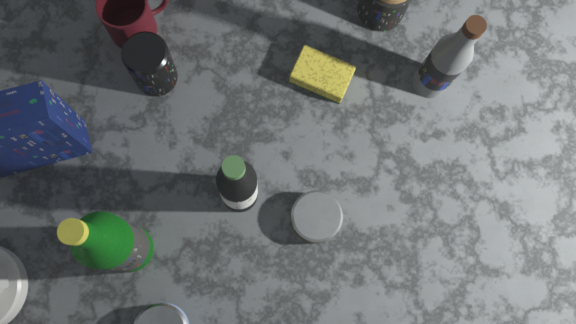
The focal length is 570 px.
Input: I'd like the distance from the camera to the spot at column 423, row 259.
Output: It's roughly 95.5cm from the lens.
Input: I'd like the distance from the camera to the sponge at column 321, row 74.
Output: It's roughly 98.0cm from the lens.
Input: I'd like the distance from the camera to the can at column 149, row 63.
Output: It's roughly 89.1cm from the lens.
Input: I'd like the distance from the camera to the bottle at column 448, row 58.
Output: It's roughly 86.9cm from the lens.
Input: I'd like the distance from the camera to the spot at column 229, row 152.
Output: It's roughly 97.9cm from the lens.
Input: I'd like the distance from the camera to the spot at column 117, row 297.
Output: It's roughly 92.0cm from the lens.
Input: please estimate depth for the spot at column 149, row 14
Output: Estimated at 95.2cm.
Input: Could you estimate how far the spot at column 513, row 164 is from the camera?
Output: Approximately 99.8cm.
